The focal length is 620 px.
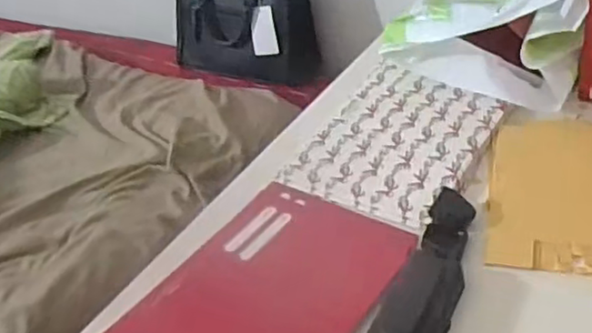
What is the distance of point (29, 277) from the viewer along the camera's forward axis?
77.3 cm

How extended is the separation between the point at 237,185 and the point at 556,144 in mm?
336

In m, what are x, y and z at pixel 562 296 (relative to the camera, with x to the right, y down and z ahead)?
(0.215, 0.103, 0.487)

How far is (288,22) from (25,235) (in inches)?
20.25

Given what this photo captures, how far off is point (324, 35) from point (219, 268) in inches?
25.34

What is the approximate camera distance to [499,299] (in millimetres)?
498

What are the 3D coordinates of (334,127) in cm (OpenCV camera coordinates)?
(4.6, -4.5, 69.7)

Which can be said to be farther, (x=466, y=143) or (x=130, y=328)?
(x=466, y=143)

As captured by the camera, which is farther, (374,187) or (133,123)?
(133,123)

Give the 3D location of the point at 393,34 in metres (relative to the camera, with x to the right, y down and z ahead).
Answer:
(0.123, -0.165, 0.745)

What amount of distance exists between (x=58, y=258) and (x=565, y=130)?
607 mm

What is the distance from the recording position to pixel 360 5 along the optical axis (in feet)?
3.469

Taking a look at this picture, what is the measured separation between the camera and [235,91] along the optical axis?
3.361ft

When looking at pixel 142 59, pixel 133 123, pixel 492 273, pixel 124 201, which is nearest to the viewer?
pixel 492 273

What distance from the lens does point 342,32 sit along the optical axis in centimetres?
109.2

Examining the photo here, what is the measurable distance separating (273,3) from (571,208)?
0.656m

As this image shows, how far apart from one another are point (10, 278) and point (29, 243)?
6.2 centimetres

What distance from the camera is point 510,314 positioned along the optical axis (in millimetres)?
488

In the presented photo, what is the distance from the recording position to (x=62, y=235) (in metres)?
0.826

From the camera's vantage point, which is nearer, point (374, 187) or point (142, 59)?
point (374, 187)

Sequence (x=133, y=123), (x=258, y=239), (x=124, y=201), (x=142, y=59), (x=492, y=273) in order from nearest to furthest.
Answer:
(x=492, y=273), (x=258, y=239), (x=124, y=201), (x=133, y=123), (x=142, y=59)

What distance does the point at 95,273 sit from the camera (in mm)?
762

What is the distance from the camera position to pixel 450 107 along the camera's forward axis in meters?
0.687
